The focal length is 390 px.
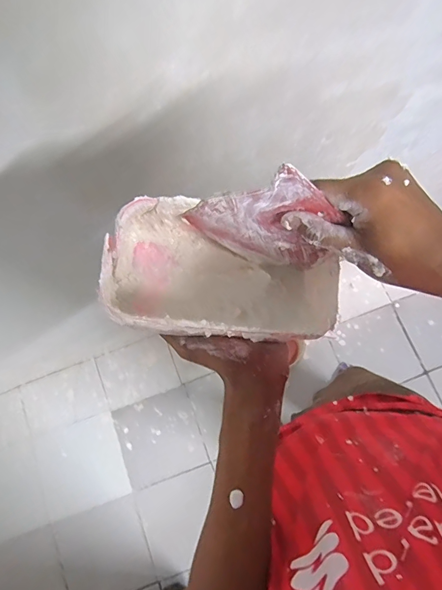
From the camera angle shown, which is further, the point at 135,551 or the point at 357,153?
the point at 135,551

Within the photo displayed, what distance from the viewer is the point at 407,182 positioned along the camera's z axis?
0.861ft

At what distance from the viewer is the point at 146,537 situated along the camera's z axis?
4.518 feet

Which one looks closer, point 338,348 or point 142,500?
point 142,500

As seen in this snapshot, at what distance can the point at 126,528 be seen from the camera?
138.8 cm

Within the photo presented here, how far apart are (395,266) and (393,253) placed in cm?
1.1

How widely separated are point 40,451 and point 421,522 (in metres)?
1.505

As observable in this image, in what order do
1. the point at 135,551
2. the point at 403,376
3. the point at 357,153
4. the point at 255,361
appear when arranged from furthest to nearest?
the point at 403,376, the point at 135,551, the point at 357,153, the point at 255,361

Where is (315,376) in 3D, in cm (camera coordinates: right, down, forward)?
(36.7, 31.9, 153.8)

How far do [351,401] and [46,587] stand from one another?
1.367m

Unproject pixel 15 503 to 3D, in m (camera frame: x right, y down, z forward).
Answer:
(-0.745, 0.752, 1.427)

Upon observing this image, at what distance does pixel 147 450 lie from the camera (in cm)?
145.8

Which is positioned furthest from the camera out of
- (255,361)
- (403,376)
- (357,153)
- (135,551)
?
(403,376)

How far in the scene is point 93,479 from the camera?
4.712ft

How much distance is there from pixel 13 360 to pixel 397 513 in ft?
5.264

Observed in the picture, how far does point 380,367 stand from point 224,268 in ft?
4.561

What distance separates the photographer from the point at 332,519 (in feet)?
0.981

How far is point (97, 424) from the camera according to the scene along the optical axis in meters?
1.490

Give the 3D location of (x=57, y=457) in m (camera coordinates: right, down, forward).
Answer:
(-0.600, 0.599, 1.452)

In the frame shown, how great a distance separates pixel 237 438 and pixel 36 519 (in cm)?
141.9

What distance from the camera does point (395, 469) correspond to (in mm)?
364

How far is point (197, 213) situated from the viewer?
0.313 meters

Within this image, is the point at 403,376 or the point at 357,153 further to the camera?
the point at 403,376
